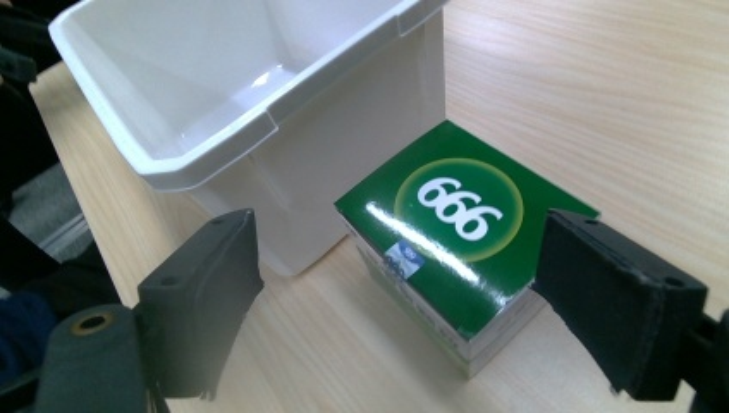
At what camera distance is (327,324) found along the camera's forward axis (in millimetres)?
224

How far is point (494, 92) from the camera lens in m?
0.294

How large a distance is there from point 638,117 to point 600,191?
0.221 ft

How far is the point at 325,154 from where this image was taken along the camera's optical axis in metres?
0.191

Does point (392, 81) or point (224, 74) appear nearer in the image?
point (392, 81)

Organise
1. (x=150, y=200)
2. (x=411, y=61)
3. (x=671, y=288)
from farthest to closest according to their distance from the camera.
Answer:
1. (x=150, y=200)
2. (x=411, y=61)
3. (x=671, y=288)

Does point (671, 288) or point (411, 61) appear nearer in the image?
point (671, 288)

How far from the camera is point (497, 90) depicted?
0.964ft

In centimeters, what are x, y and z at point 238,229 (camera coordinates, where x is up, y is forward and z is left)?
(-0.5, 8.6, 2.9)

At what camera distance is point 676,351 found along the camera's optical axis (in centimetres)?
6.5

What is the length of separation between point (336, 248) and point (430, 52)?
0.134 metres

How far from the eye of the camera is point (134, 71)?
310 mm

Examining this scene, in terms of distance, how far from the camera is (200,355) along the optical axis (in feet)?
0.222

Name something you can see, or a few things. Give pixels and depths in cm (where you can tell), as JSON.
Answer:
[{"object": "glossy green cardboard box", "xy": [456, 246], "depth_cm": 15.0}, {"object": "smooth white plastic tub", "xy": [257, 104]}, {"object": "matt pale wood-grain table", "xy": [602, 95], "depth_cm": 26.6}]

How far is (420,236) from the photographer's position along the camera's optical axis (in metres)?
0.157

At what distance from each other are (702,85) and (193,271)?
32.8 centimetres

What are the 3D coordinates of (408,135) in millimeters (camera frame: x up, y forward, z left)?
(44, 230, -27)

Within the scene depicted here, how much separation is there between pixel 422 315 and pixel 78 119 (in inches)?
18.78
